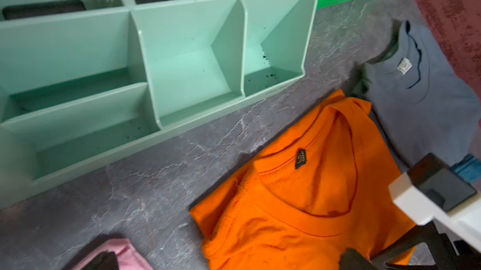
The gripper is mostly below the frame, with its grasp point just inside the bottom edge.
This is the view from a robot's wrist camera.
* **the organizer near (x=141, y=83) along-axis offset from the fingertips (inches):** 3.4
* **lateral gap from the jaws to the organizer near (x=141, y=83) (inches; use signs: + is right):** -2.2
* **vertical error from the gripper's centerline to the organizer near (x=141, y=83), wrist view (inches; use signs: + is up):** 1.8
